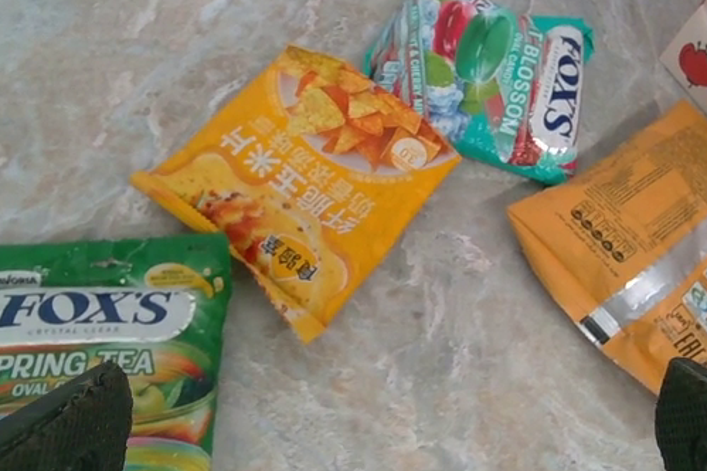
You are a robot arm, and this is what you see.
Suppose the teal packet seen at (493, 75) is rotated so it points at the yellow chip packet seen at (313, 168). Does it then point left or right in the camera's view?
left
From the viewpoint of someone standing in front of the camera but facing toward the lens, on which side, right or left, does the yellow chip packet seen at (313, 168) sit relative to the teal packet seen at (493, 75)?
right
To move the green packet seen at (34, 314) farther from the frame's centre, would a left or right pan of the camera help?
right
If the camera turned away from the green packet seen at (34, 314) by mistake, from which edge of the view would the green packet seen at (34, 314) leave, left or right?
left
